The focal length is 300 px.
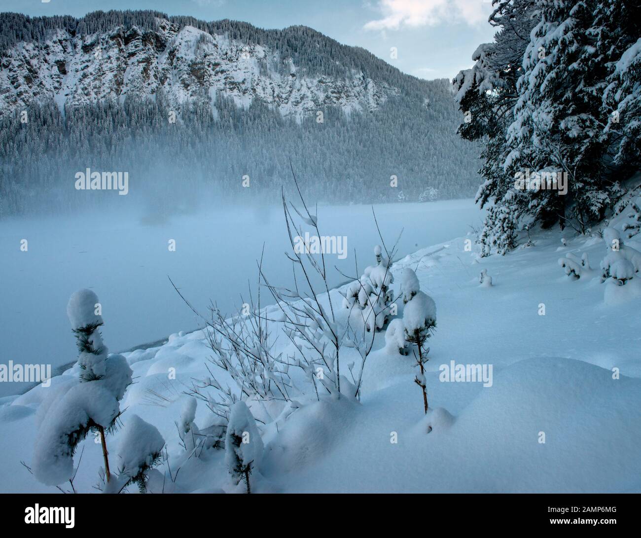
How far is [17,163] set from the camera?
51625 millimetres

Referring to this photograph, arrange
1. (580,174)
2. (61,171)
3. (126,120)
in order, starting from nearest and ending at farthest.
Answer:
(580,174) → (61,171) → (126,120)

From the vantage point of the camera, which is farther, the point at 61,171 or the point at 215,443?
the point at 61,171

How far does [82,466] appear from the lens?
2.48 metres

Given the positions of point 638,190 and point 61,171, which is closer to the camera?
point 638,190

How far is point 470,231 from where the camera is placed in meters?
20.2

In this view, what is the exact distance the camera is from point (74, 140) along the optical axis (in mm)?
61656

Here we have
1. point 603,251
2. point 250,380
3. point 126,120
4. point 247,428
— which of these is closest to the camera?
point 247,428

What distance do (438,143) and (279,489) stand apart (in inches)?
3218

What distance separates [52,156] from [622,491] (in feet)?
256

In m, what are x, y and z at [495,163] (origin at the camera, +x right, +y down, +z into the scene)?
(5.42, -3.27, 9.20)

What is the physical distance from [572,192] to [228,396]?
389 inches

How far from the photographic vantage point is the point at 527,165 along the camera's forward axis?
7.78 meters

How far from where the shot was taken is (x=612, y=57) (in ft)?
21.5

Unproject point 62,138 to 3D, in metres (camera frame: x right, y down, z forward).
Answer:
(-51.62, -26.18, 59.53)

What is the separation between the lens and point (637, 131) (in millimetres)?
5789

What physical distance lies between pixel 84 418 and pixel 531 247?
10487 mm

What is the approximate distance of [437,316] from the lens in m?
5.06

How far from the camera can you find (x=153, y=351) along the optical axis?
7508mm

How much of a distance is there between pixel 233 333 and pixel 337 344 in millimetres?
1181

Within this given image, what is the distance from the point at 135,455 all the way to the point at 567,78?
10.2 meters

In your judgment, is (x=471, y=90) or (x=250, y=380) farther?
(x=471, y=90)
